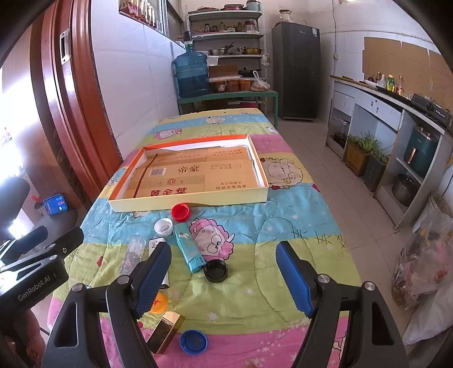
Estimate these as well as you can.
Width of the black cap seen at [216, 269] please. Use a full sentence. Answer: A grasp on the black cap seen at [216, 269] requires a jaw opening of about 3.1 centimeters.
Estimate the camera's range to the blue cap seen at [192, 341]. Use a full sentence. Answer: The scene depth at the blue cap seen at [192, 341] is 13.9 centimeters.
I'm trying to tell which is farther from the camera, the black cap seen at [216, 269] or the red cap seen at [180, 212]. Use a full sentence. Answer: Between the black cap seen at [216, 269] and the red cap seen at [180, 212], the object deeper in the scene is the red cap.
